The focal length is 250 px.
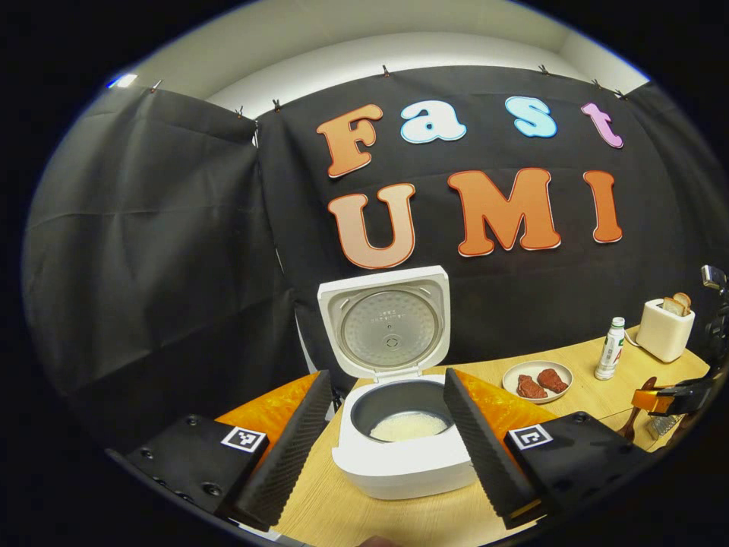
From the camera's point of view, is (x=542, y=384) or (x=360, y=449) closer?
(x=360, y=449)

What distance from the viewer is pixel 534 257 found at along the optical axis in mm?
638

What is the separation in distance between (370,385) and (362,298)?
0.23 m

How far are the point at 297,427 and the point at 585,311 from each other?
947mm

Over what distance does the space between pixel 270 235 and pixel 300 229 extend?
0.14 meters

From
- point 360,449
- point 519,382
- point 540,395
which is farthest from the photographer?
point 519,382

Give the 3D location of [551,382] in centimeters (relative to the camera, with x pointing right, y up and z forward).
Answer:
(47.5, -31.9, 42.6)

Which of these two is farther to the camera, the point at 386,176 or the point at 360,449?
the point at 386,176

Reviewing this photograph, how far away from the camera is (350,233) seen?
2.863 feet

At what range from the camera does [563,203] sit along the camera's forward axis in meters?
0.56

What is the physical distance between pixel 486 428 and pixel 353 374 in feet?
1.49

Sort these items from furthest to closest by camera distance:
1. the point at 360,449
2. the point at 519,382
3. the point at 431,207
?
the point at 431,207 > the point at 519,382 > the point at 360,449

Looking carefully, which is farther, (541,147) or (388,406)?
(541,147)

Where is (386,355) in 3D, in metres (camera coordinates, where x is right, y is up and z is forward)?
(0.044, -0.192, 0.476)

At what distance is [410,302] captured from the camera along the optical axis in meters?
0.43

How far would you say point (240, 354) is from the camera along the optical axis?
0.69m

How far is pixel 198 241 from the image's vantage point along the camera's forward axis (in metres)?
0.62

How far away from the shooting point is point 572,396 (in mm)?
352

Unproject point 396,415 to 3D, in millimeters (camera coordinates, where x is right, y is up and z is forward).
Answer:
(68, -380, 482)

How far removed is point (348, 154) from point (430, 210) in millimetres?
398

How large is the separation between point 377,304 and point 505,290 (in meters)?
0.50

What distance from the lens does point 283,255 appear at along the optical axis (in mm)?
1008

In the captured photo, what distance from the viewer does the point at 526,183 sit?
59.3cm
